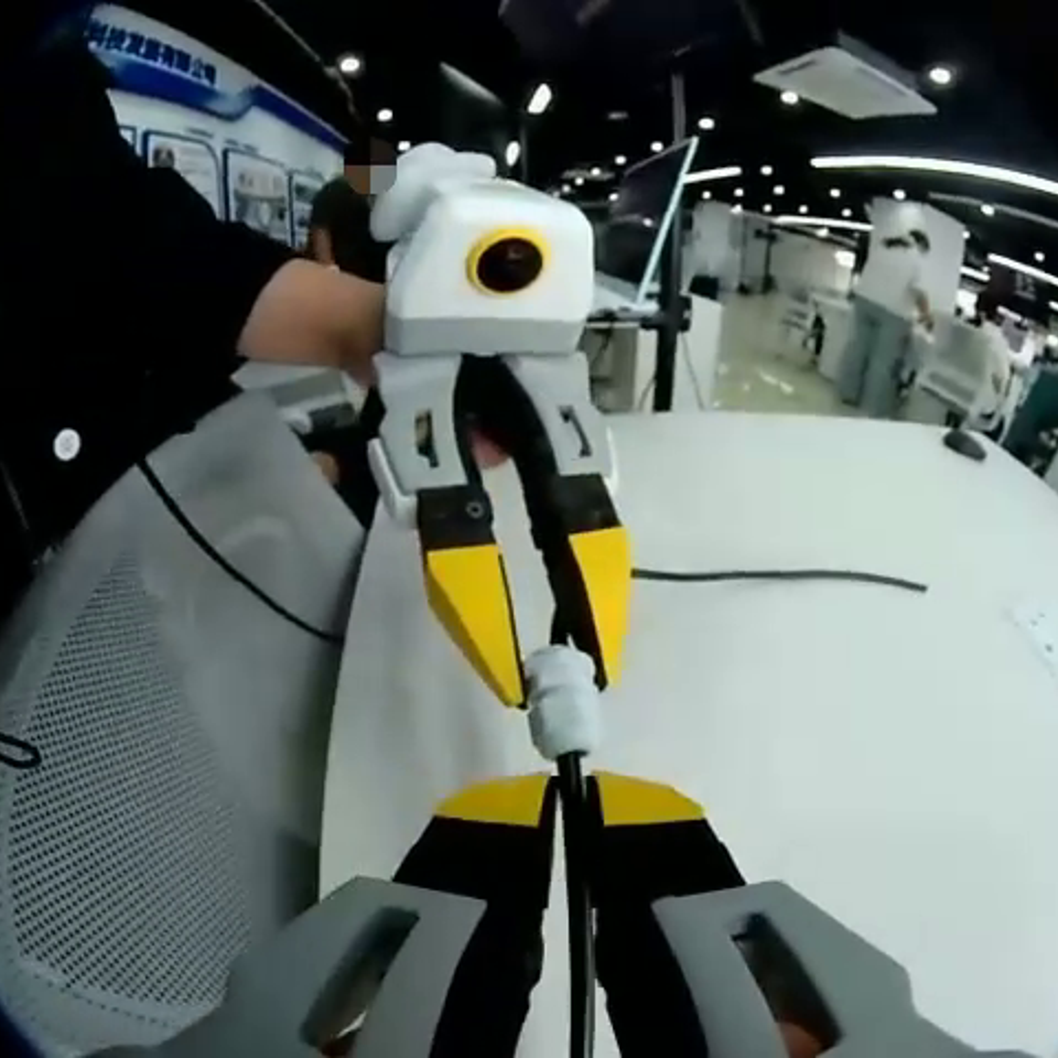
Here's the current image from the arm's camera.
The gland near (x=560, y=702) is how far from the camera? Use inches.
4.8
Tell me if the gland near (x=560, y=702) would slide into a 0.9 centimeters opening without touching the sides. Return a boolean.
False
